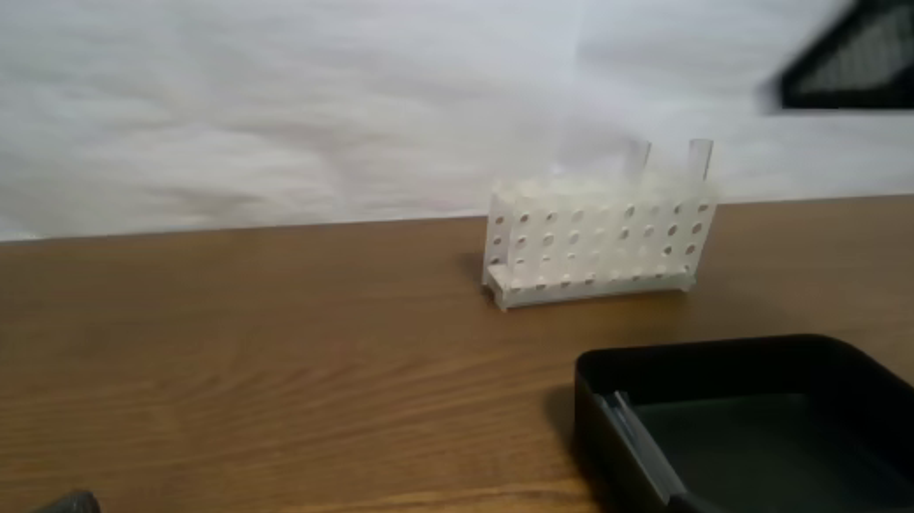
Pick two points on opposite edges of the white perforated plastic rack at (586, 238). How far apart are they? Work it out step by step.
Physical span ≈ 18.8 cm
Edge pixels: (487, 235), (715, 211)
Span in pixels = √((715 - 487)² + (235 - 211)²) = 229 px
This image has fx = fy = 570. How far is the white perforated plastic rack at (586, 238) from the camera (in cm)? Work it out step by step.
Distance from the camera = focal length · physical span / span in pixels = 570 · 18.8 / 229 = 46.8 cm
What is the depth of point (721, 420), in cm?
35.7
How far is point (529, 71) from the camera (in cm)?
56.7
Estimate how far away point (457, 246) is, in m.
0.583
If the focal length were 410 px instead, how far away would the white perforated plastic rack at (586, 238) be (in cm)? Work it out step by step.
Distance from the camera = focal length · physical span / span in pixels = 410 · 18.8 / 229 = 33.7 cm
